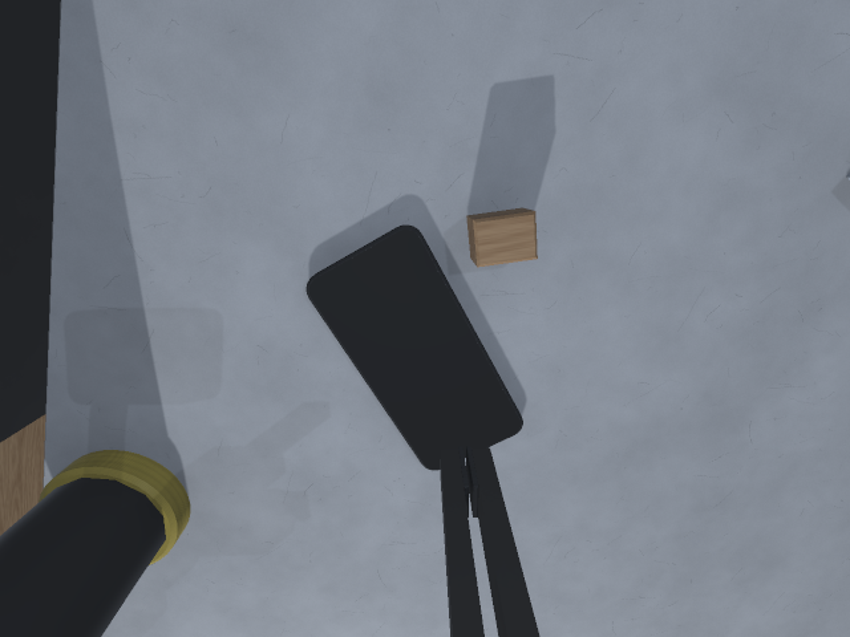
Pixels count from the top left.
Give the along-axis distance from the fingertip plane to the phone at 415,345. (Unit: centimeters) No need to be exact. 13 cm
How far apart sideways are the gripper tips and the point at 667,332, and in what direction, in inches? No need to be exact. Right by 6 in
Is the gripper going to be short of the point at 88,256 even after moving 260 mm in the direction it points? Nope
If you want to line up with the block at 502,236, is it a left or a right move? Right
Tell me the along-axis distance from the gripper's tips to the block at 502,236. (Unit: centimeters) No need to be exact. 11 cm
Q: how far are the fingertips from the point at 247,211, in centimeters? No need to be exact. 19 cm
